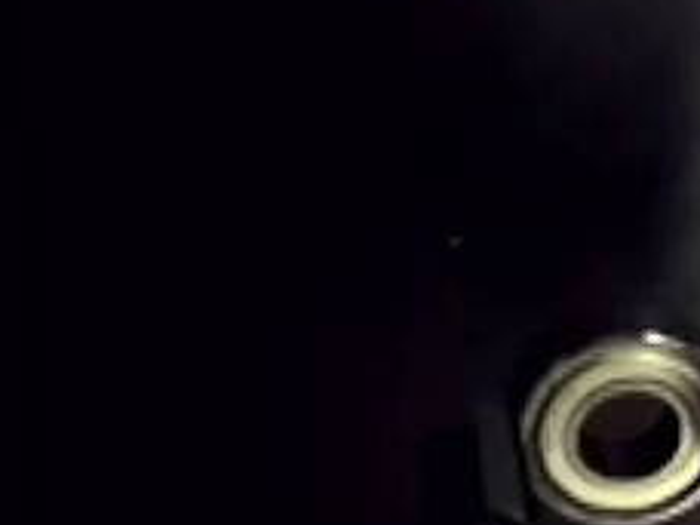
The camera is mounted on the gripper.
1. For this image, is the point at x=676, y=75 less than 100 mm away from the camera? (Y/N)
N.
2. does the point at x=483, y=498 sit closer to the lens than the black tray at x=290, y=198 does
(Y/N)
Y.
3. Determine whether the point at x=686, y=440 is positioned at a distance of less than 120 mm from the camera. (Y/N)
N.
4. Does the bearing at x=624, y=425 lie beyond 300 mm of the camera? (Y/N)
N.
